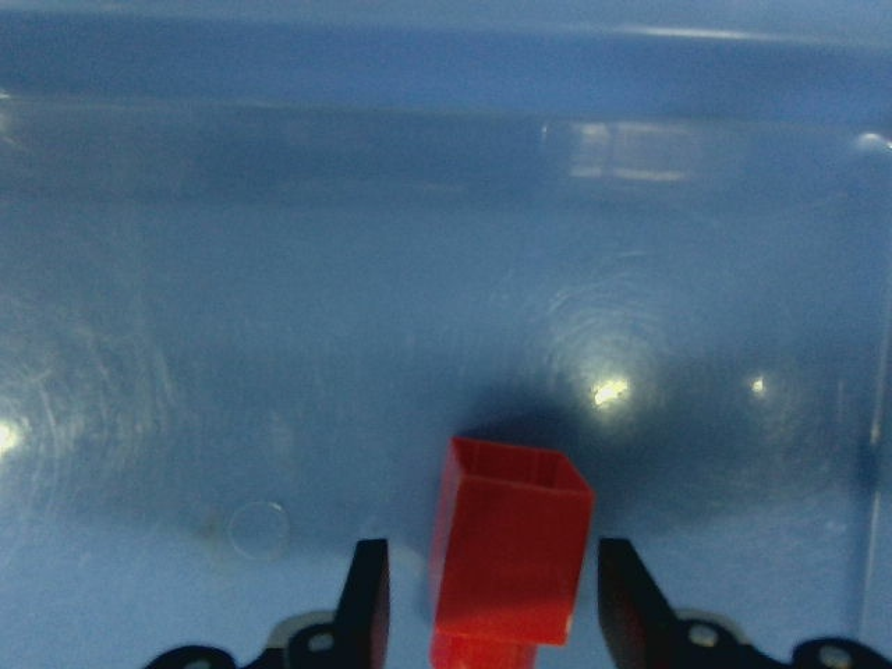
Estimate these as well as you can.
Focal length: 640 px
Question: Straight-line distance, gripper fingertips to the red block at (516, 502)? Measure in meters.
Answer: 0.027 meters.

